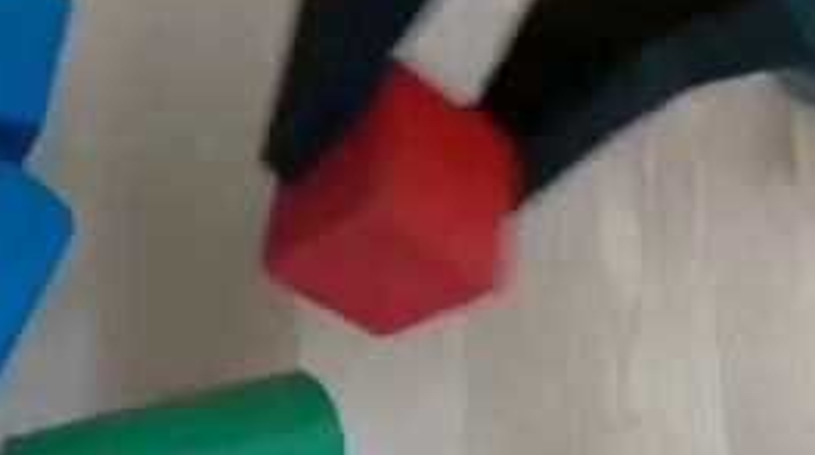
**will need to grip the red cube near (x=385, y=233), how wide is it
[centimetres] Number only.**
4.1

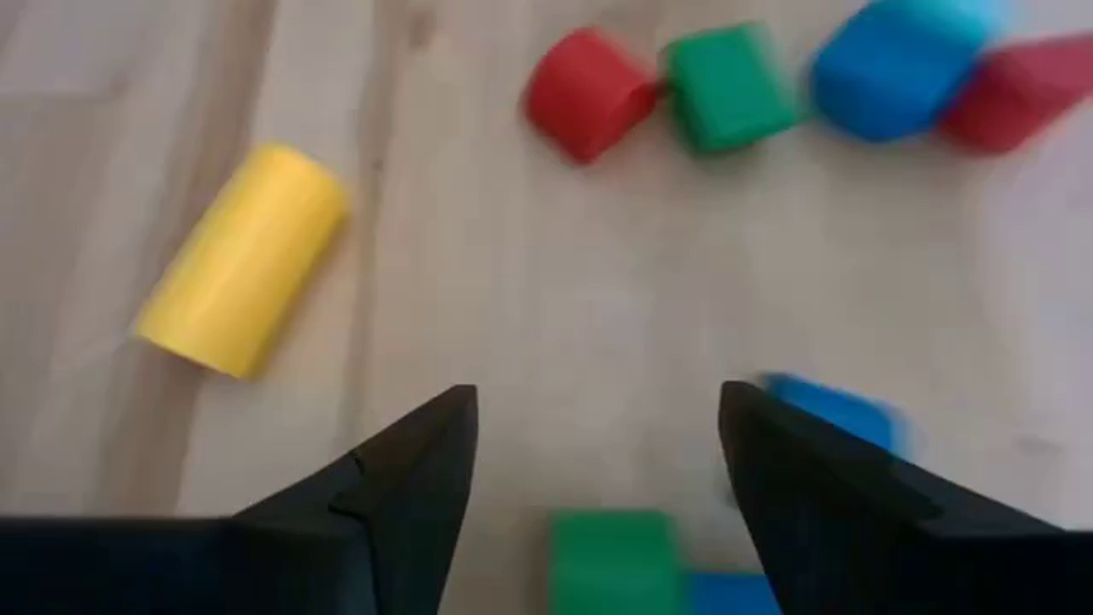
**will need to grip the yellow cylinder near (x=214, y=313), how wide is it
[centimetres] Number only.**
3.1

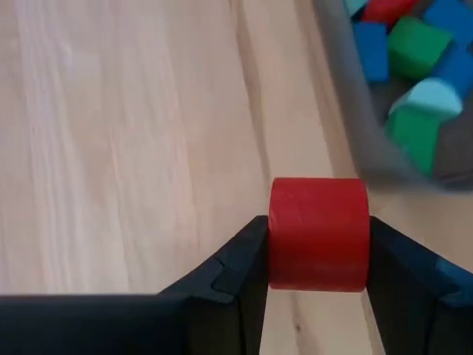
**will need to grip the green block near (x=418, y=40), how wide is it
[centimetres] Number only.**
3.5

